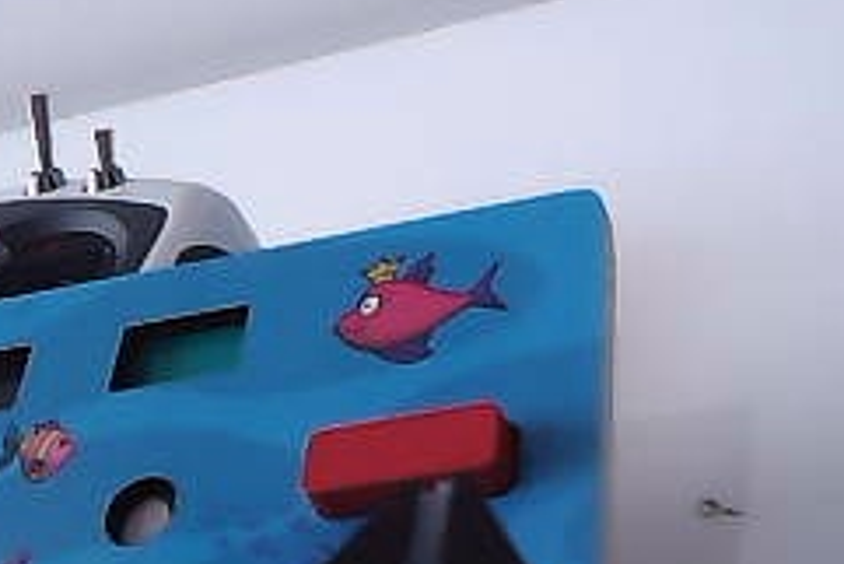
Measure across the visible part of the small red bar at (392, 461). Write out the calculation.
Real span: about 3.4 cm
Opposite edges: (304, 476), (515, 442)
Apparent span = sqrt((515 - 304)^2 + (476 - 442)^2) = 214 px
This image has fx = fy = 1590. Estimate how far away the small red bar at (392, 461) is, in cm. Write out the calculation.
Distance = focal length * real span / apparent span = 1590 * 3.4 / 214 = 25.3 cm
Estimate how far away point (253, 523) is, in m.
0.26
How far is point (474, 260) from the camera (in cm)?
27.6
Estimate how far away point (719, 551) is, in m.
0.30
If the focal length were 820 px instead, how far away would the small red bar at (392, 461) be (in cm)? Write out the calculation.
Distance = focal length * real span / apparent span = 820 * 3.4 / 214 = 13.0 cm
